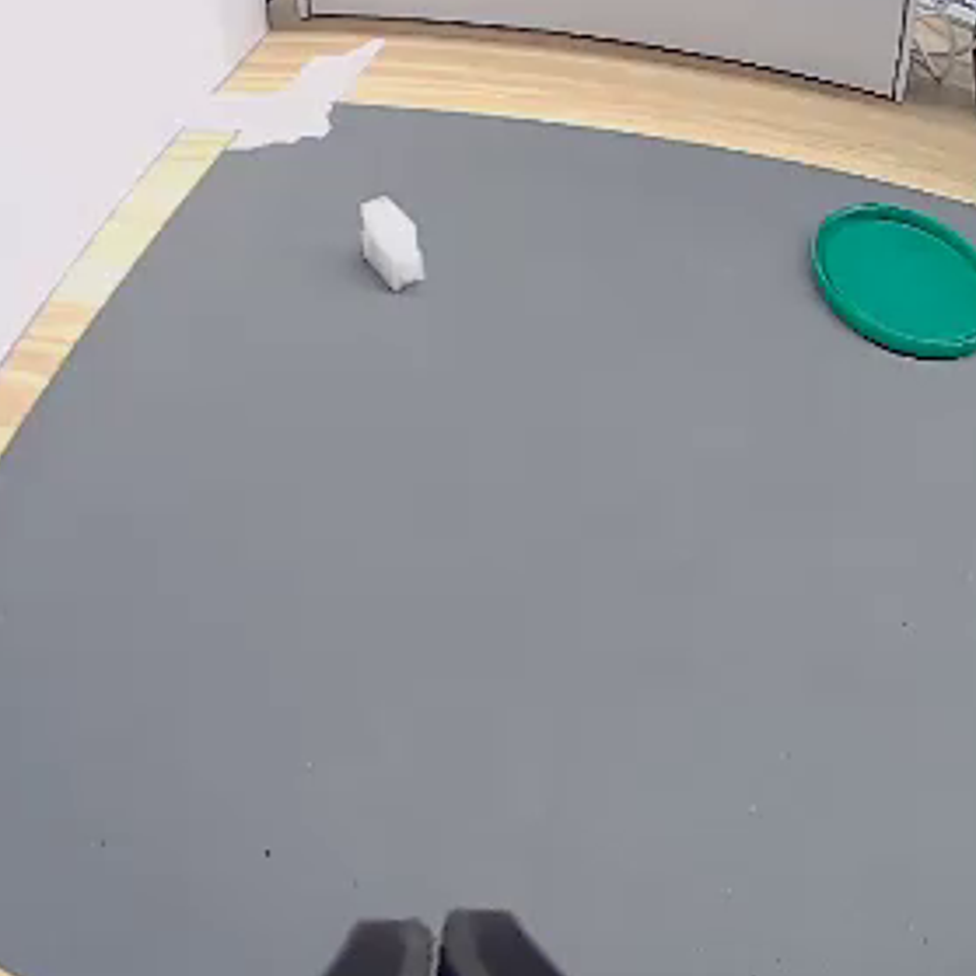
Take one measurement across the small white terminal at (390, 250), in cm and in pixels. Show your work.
Real size ≈ 3.5 cm
Edges: (380, 196), (399, 292)
Apparent size = sqrt((399 - 380)^2 + (292 - 196)^2) = 98 px
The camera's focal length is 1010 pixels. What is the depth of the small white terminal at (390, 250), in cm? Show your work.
Distance = focal length * real size / apparent size = 1010 * 3.5 / 98 = 36.1 cm
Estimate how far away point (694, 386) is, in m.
0.311
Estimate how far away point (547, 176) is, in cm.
39.8
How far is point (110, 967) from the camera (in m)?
0.188
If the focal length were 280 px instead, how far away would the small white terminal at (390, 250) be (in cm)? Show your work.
Distance = focal length * real size / apparent size = 280 * 3.5 / 98 = 10.0 cm
